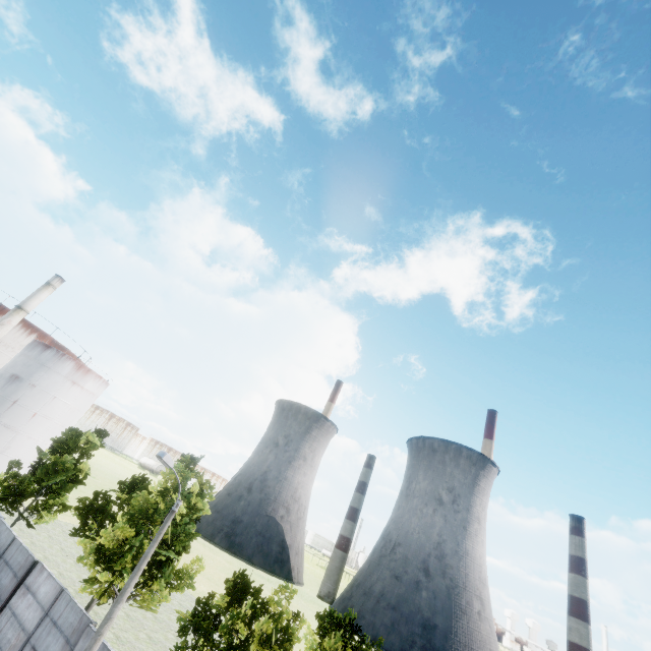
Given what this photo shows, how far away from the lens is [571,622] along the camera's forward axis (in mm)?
64938

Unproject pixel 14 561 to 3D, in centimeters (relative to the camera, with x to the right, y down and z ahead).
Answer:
(-1623, 1235, 1700)

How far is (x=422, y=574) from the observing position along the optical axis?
67.6 metres

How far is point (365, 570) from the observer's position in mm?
74938

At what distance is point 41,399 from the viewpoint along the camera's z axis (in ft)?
154

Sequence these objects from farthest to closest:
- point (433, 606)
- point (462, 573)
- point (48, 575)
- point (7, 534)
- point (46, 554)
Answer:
point (462, 573) > point (433, 606) > point (46, 554) > point (7, 534) > point (48, 575)

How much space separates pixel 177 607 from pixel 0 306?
244 feet

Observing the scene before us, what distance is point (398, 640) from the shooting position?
194ft

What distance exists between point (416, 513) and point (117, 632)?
70079 mm

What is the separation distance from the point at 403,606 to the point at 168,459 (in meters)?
73.4

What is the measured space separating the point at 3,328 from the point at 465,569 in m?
92.5

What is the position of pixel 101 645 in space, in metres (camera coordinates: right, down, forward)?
(-8.76, 12.50, 12.72)

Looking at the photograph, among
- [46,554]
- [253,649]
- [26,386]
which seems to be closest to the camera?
[253,649]

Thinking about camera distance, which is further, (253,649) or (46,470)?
(46,470)

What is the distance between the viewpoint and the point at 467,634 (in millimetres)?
61094

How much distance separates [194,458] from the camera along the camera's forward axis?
67.3ft

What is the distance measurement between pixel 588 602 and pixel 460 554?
25.3 metres

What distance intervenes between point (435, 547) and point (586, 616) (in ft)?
97.9

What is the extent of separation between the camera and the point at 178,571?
17.7m

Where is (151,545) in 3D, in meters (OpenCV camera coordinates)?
(-7.26, 9.17, 13.55)

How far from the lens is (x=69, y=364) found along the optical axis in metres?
49.8

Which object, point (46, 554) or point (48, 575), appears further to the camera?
point (46, 554)

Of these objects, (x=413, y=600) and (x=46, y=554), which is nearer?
(x=46, y=554)
